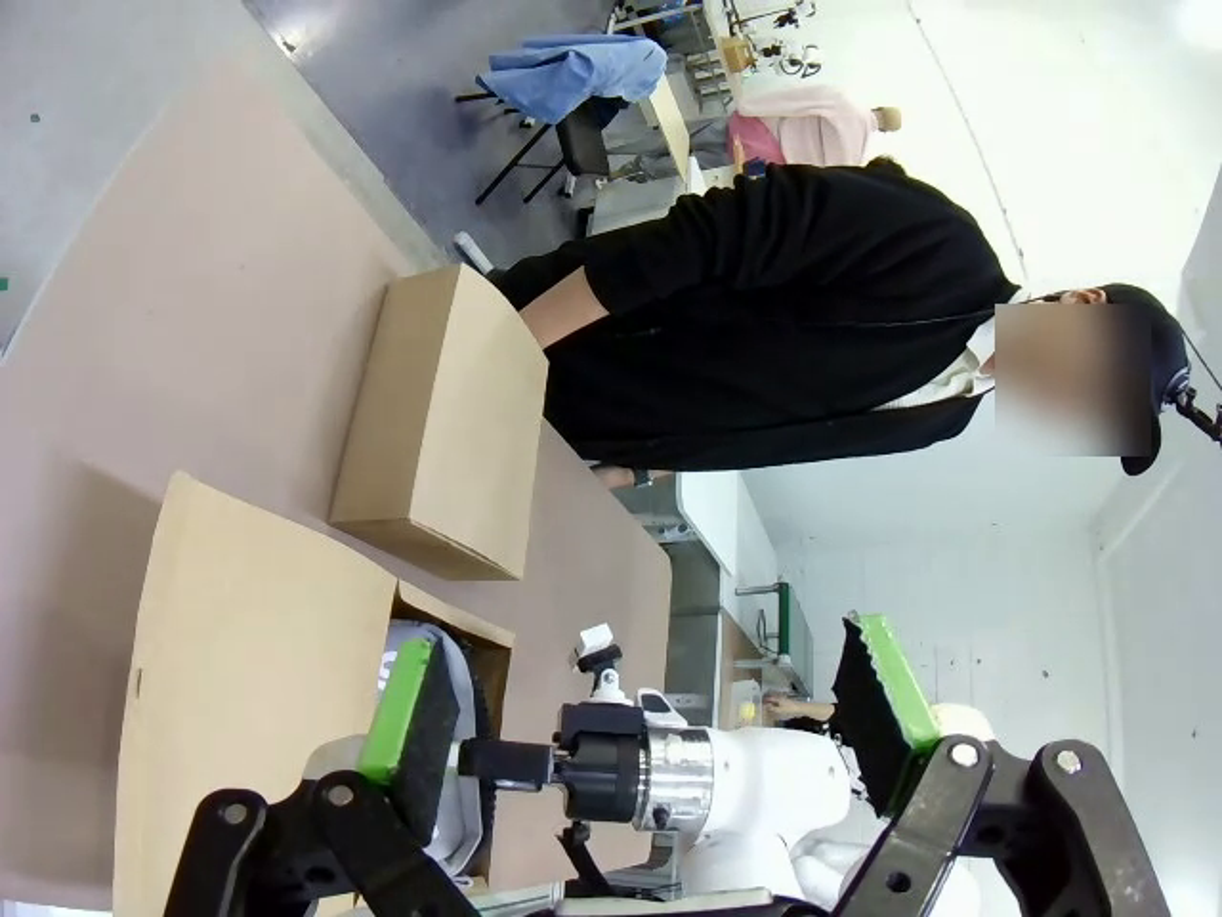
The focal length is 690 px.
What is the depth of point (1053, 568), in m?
3.210
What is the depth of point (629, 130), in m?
3.150
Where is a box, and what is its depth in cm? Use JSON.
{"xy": [434, 488], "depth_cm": 53.2}
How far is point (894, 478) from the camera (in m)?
3.350
